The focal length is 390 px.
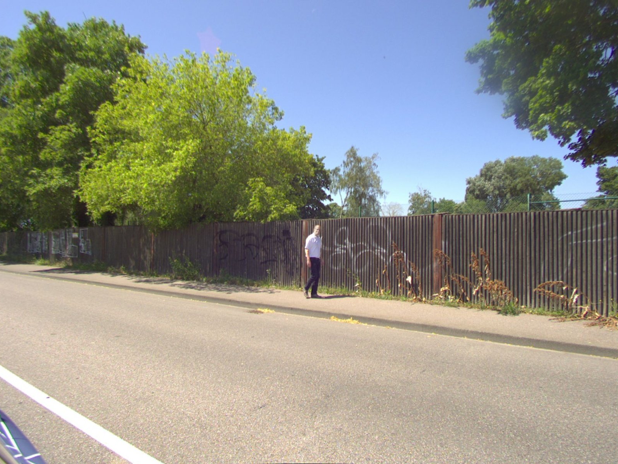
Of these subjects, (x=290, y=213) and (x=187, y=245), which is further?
(x=187, y=245)

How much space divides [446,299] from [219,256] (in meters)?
8.00

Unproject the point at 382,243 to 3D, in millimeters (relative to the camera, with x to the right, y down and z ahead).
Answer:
(1937, 302, 10075)

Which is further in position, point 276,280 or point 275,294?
point 276,280

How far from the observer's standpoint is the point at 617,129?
13082mm

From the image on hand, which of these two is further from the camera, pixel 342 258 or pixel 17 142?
pixel 17 142

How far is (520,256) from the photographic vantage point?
821cm

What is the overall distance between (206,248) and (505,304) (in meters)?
10.0

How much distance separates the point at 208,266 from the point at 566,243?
10.9 m

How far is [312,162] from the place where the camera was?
15.6 metres

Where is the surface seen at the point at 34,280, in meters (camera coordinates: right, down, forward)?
(-11.27, 1.95, 15.75)

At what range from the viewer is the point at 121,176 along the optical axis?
11.8 meters

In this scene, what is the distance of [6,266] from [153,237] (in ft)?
42.2

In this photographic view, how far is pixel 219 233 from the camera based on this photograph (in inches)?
540

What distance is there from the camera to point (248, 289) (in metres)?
11.8

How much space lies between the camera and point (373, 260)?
402 inches

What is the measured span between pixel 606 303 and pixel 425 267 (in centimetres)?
347

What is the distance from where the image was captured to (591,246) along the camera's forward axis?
7.55 meters

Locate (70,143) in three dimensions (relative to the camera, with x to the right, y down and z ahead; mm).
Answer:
(-10956, -3947, 17632)

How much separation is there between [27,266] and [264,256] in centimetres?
1749

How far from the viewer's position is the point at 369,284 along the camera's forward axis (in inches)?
404

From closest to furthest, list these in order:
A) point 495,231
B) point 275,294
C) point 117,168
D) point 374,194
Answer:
1. point 495,231
2. point 275,294
3. point 117,168
4. point 374,194

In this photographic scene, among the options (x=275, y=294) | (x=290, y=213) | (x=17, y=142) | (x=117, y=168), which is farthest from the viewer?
(x=17, y=142)
